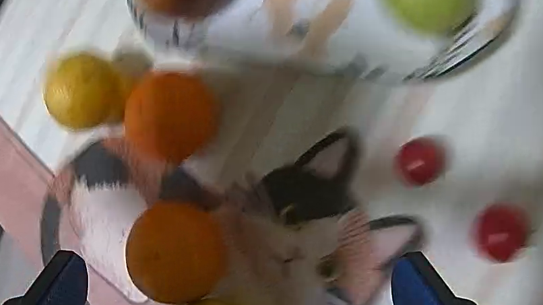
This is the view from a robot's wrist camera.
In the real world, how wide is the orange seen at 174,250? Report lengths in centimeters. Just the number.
6.0
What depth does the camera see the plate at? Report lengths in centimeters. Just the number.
26.6
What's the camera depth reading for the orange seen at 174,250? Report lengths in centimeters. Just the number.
23.0
